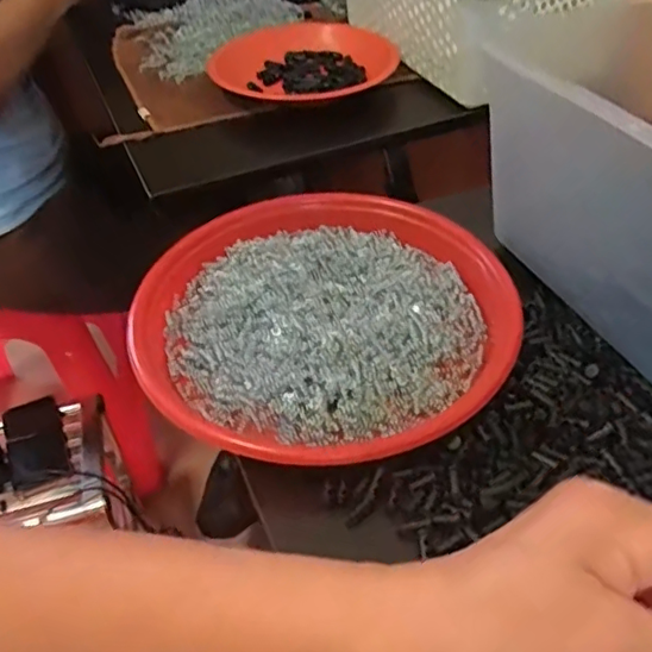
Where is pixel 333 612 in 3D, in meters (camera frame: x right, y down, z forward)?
(0.003, 0.098, 0.229)

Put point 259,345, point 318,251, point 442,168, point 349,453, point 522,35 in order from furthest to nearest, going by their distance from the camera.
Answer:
point 442,168
point 522,35
point 318,251
point 259,345
point 349,453

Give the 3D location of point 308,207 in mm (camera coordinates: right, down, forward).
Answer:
(-13, -90, 505)

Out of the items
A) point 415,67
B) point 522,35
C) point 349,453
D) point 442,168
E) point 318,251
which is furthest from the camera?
point 442,168

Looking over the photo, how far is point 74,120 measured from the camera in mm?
1142

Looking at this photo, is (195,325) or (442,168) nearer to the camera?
(195,325)

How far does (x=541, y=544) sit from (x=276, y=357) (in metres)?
0.21

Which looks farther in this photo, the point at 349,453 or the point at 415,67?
the point at 415,67

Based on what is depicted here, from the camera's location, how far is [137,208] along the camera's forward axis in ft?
2.85

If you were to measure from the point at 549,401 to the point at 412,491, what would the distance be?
0.316 feet

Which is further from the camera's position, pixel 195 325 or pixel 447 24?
pixel 447 24

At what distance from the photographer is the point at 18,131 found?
2.818ft

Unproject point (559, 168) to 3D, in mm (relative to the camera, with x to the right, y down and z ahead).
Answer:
(151, -102, 430)

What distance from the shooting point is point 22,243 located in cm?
88.0

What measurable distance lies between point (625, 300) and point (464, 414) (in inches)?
4.72

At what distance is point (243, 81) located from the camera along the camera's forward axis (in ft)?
2.29

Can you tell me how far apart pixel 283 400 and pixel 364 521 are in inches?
3.31

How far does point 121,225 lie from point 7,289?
187mm

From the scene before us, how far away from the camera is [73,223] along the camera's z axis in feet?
2.85

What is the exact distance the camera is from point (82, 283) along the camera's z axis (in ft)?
3.05

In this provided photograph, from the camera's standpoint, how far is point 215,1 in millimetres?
856

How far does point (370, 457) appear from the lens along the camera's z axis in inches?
13.35

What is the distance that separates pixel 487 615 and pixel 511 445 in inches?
6.11
